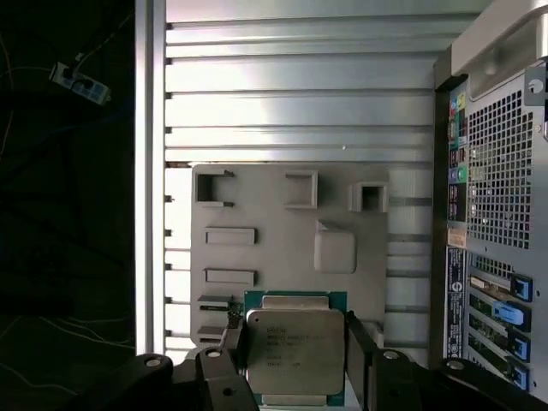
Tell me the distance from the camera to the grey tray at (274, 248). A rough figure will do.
377mm
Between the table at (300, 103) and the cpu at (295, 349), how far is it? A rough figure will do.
291mm
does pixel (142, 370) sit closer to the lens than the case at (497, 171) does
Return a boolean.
true
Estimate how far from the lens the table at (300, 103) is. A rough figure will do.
375mm
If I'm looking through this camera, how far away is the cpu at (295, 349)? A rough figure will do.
149mm
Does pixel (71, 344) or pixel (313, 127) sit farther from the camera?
pixel (71, 344)
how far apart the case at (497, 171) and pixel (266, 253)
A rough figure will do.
229mm
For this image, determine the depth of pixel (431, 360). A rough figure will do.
356mm
